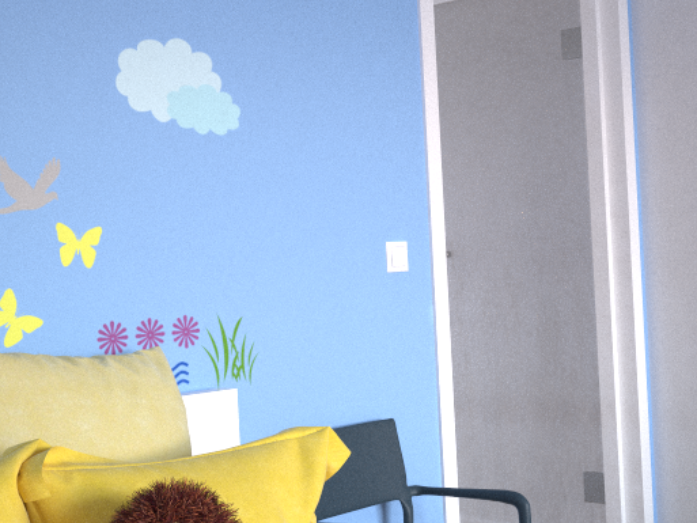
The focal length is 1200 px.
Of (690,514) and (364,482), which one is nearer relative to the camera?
(364,482)

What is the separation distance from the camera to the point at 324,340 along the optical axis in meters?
3.00

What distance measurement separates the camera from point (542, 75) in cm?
416

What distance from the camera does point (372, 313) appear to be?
3.13 metres

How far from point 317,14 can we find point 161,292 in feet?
2.79

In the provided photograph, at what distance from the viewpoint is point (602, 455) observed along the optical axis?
4.05 metres

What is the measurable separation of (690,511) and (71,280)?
2361 mm

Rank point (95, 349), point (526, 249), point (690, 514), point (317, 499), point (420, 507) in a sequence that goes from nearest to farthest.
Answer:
1. point (317, 499)
2. point (95, 349)
3. point (420, 507)
4. point (690, 514)
5. point (526, 249)

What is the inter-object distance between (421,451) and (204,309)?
0.82 meters

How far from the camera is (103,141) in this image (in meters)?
2.57

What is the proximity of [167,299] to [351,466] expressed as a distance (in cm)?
65

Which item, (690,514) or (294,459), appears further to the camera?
(690,514)

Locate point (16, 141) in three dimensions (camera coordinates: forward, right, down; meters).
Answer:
(2.43, -0.67, -0.24)

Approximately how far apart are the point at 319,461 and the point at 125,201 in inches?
31.6

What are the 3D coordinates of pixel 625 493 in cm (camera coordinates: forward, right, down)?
(401, 92, 77)

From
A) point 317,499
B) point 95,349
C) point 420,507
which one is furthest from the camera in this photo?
point 420,507

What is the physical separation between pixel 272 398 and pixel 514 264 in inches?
63.6

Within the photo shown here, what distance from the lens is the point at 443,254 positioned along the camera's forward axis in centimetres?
331

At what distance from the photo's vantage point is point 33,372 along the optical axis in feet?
6.93

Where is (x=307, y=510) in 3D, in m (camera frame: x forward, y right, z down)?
(2.02, -0.07, 0.42)

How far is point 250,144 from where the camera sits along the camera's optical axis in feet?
9.38

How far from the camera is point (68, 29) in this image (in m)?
2.52

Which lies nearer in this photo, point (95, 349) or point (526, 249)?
point (95, 349)
